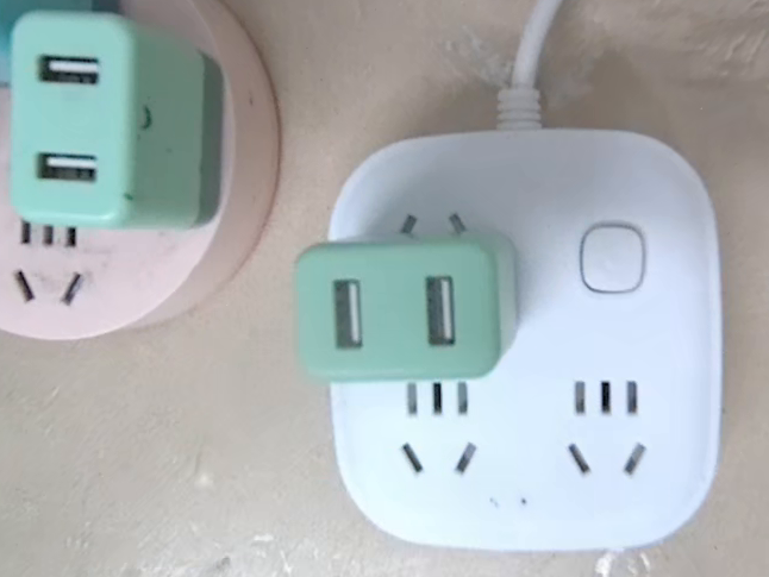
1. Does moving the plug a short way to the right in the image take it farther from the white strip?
no
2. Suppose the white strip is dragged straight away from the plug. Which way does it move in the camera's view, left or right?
right
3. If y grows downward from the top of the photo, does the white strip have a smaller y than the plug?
no
